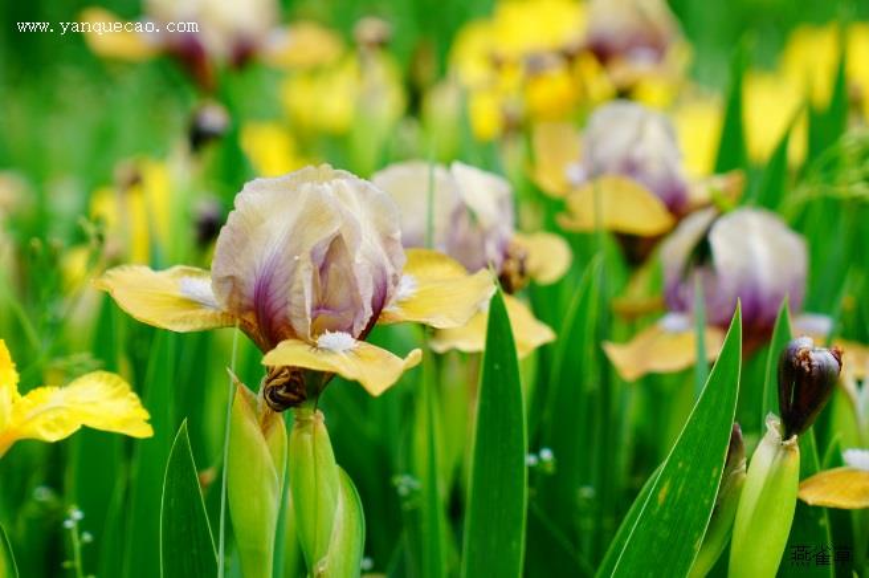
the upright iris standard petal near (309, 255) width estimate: 1.3 inches.
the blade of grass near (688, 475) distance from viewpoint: 13.0 inches.
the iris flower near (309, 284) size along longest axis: 2.7 inches.
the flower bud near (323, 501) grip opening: 0.4 inches.
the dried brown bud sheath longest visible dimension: 0.7 inches.
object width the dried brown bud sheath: 0.4 inches.
